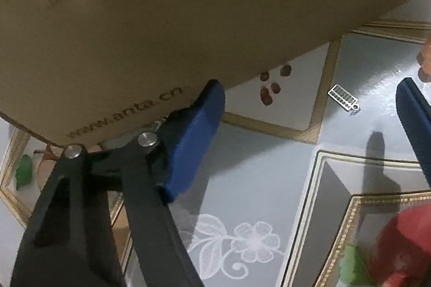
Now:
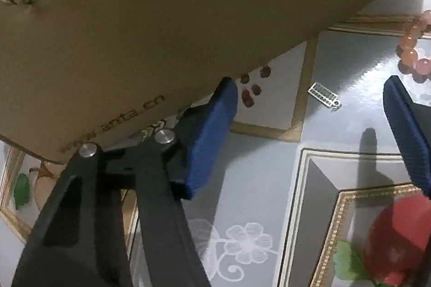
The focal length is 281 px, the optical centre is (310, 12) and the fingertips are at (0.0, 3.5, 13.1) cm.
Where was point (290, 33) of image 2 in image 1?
[313, 34]
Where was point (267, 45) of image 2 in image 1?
[289, 44]
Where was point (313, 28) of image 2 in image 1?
[337, 30]
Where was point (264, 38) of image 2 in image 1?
[289, 36]
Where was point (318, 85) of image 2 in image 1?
[338, 88]
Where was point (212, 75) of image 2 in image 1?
[231, 71]
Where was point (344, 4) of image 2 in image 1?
[369, 8]
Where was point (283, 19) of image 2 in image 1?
[311, 19]
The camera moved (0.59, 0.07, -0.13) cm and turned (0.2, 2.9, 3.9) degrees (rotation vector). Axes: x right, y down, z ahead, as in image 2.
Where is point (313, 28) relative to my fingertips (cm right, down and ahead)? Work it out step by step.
Match in image 1: (337, 30)
Lens distortion: small
Without the rotation = (337, 30) rotated by (-0.2, -2.9, -3.9) degrees = (324, 30)
Parallax in x = 324 - 313 = 11 px
Pixels from centre = 324 - 310 = 14 px
Depth = (focal length × move right - pixels from centre × move ahead) / parallax = (281 × 0.59 - 14 × (-0.13)) / 11 = (165.79 - (-1.82)) / 11 = 167.61 / 11 = 15.2 cm
Right of the camera = (x - centre x) × depth / focal length = (313 - 310) × 15.2 / 281 = 0.2 cm
Down from the camera = (y - centre y) × depth / focal length = (28 - 12) × 15.2 / 281 = 0.9 cm
From the fingertips = (right, down, depth) - fingertips = (0.2, 0.9, 15.2) - (0.0, 3.5, 13.1) = (0.2, -2.6, 2.1) cm
Between the fingers? no
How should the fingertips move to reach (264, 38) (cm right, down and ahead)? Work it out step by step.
Match in image 1: (289, 36)
Lens distortion: too large to triangulate
Estimated depth ≈ 13.5 cm
Right of the camera = (x - centre x) × depth / focal length = (264 - 310) × 13.5 / 281 = -2.2 cm
Down from the camera = (y - centre y) × depth / focal length = (38 - 12) × 13.5 / 281 = 1.2 cm
From the fingertips = (right, down, depth) - fingertips = (-2.2, 1.2, 13.5) - (0.0, 3.5, 13.1) = (-2.2, -2.3, 0.4) cm
Between the fingers? no
